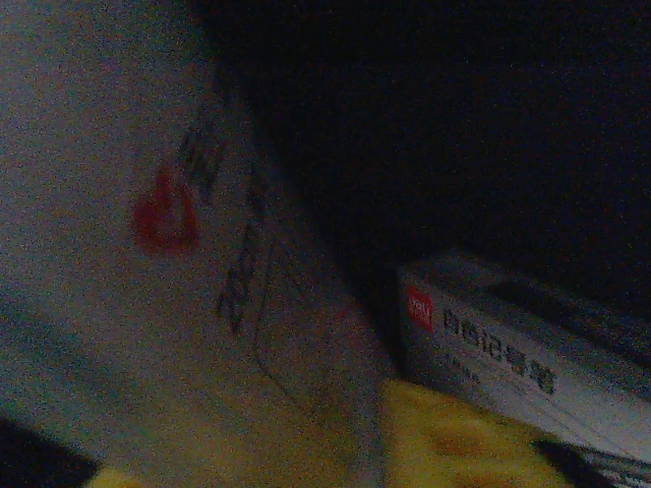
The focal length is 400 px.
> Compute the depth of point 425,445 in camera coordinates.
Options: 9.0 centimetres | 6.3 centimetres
6.3 centimetres
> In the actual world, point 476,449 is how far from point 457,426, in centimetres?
0.5 centimetres
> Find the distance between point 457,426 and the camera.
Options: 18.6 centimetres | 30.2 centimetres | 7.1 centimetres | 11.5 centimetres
7.1 centimetres
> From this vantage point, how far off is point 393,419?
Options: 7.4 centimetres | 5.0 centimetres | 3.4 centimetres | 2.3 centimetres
7.4 centimetres
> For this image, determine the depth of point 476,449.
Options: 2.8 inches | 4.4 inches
2.8 inches
